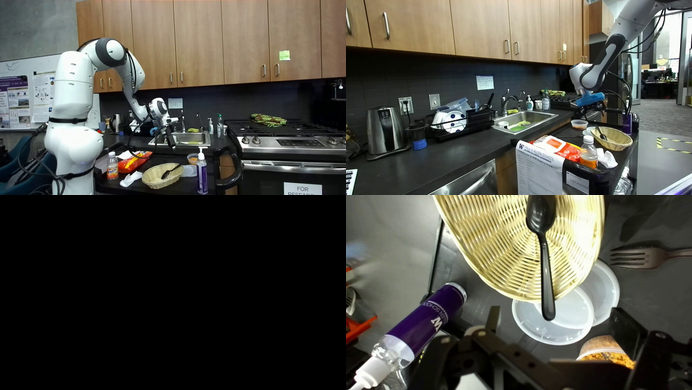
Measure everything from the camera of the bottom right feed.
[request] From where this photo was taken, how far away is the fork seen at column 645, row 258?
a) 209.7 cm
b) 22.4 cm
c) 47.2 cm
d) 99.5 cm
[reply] b
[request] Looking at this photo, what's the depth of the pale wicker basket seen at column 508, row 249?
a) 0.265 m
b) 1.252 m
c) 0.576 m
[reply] a
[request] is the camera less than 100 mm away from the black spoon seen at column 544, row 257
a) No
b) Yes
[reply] a
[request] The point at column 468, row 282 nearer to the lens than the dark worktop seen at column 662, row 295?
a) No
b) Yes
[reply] a
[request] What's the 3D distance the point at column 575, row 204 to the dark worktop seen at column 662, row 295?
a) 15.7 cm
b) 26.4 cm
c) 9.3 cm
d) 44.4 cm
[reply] a
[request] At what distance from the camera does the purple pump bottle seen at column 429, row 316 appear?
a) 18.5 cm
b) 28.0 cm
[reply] b
